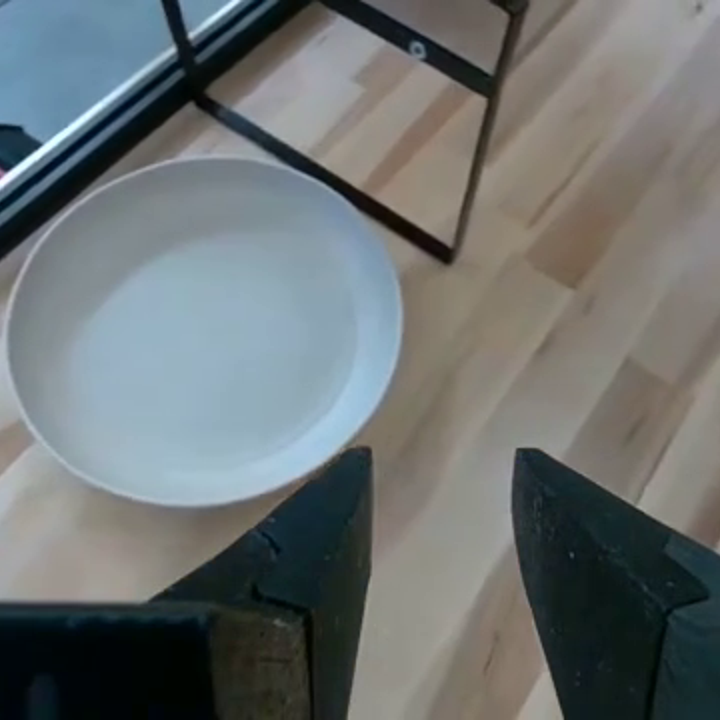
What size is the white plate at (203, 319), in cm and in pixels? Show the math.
True size ~ 19.7 cm
Opposite edges: (7, 332), (401, 332)
Size in the image = 401 - 7 = 394 px
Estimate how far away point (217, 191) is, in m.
0.376
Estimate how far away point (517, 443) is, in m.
0.347
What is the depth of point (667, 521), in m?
0.335
